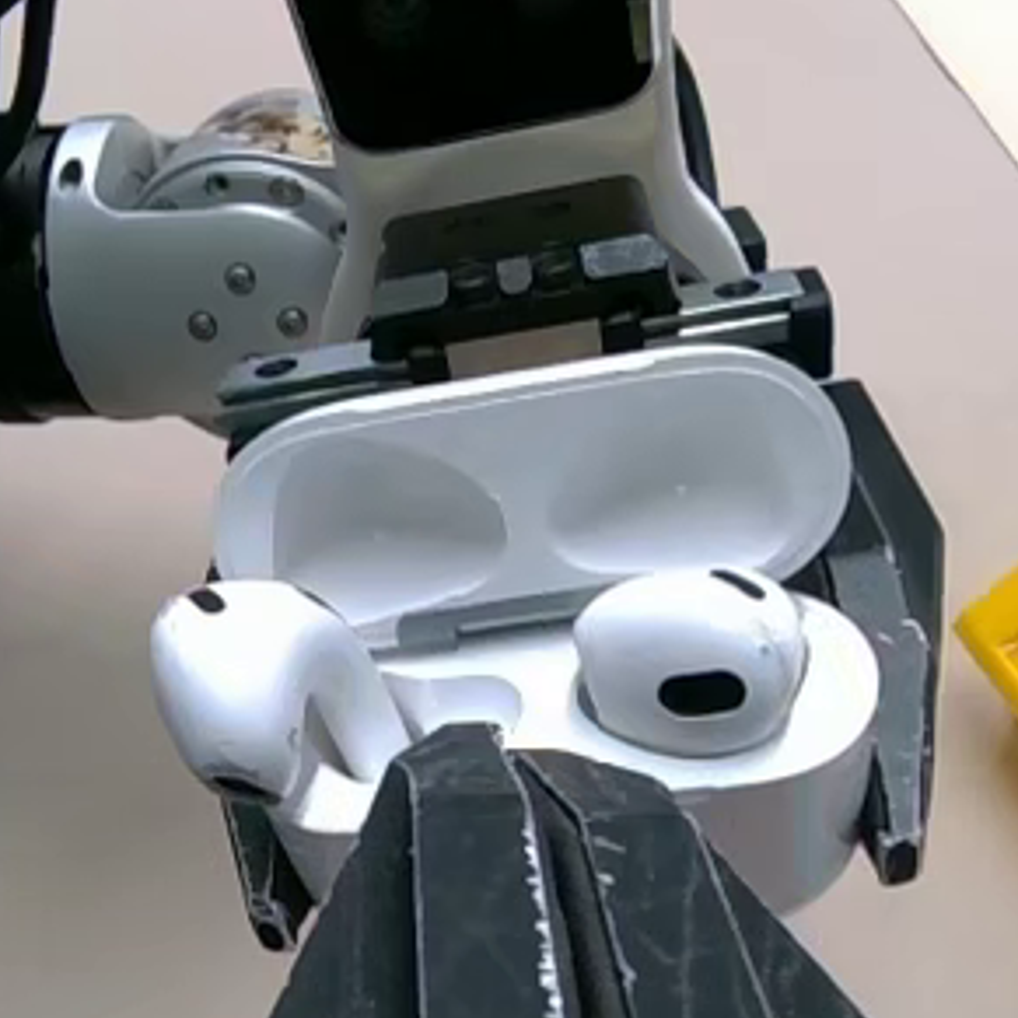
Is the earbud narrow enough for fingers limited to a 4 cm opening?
Yes.
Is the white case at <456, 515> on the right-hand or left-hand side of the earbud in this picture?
Left.
